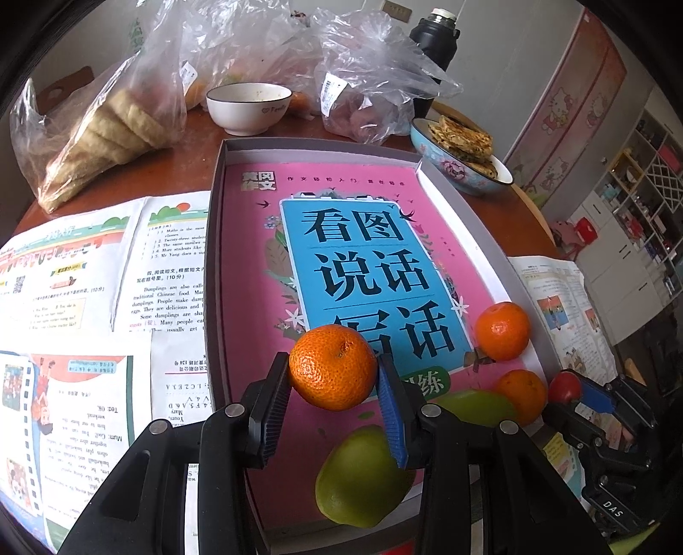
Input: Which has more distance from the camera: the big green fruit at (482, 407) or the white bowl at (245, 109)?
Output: The white bowl sits farther back.
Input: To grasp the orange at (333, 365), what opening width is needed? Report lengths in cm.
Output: It's about 3.8 cm across.
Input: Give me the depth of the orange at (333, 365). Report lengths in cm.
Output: 10.2 cm or so.
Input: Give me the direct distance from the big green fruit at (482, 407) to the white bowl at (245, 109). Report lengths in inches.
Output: Just about 13.6 in.
